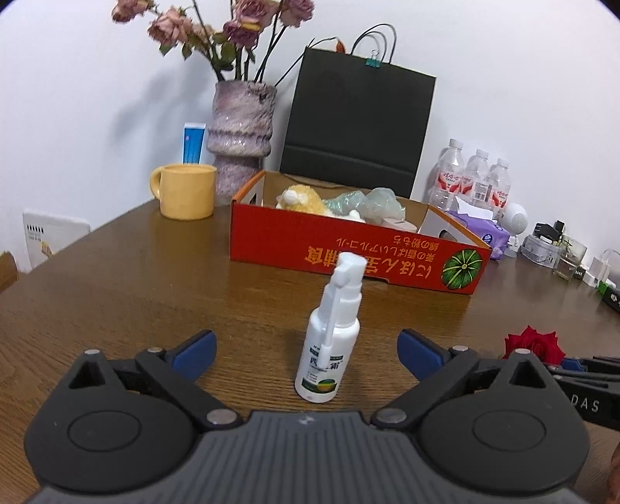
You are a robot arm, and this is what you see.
If the ratio of the length of the yellow mug to the length of the black paper bag at (358, 121) were reported as less than 1, would that be an error?

no

Suppose the photo is turned upside down. Does the yellow mug end up nearer the top than the white spray bottle at (332, 331)?

no

If the rose at (543, 345) slid steadily rightward across the picture while the yellow mug stayed put, would their side-to-side gap shrink at first?

no

First claim: the white spray bottle at (332, 331) is not nearer the camera than the yellow mug. Second claim: the yellow mug is not nearer the camera than the white spray bottle at (332, 331). Which is accurate, the first claim or the second claim?

the second claim

Would the yellow mug have a bigger row number than the rose at (543, 345) in an image array where row 0 is the top?

no

Which side of the white spray bottle at (332, 331), left or right in the camera view, faces away from the yellow mug?

right

